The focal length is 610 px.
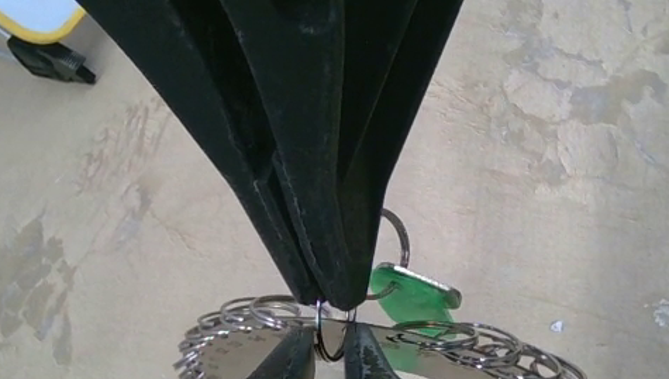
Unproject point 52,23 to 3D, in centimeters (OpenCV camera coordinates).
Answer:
(-19.3, -11.3, 43.3)

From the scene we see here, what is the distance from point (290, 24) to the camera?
8.3 cm

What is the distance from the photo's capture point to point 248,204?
0.12 meters

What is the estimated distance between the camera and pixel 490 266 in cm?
28.8

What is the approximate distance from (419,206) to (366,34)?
0.21m

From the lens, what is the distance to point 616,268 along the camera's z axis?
26.7 cm

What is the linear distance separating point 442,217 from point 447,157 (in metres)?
0.04

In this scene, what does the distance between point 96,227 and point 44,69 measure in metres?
0.15

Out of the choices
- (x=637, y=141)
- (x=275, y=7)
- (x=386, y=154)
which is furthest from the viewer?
(x=637, y=141)

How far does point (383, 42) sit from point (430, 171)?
0.22 m

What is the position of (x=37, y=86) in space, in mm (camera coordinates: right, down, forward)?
(-231, -79, 487)

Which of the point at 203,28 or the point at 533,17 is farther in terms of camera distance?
the point at 533,17

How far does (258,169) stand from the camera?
11.1cm

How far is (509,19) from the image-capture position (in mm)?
361

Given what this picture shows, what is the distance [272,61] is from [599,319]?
0.737 ft

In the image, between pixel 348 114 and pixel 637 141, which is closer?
pixel 348 114

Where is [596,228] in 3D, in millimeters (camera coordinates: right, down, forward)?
(124, 19, 279)

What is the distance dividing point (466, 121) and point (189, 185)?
0.567 feet

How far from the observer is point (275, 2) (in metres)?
0.08

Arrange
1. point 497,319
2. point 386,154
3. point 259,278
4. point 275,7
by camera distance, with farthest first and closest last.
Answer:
point 259,278, point 497,319, point 386,154, point 275,7

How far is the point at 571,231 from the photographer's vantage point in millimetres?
283

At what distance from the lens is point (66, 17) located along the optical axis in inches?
17.27

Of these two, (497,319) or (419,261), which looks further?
(419,261)
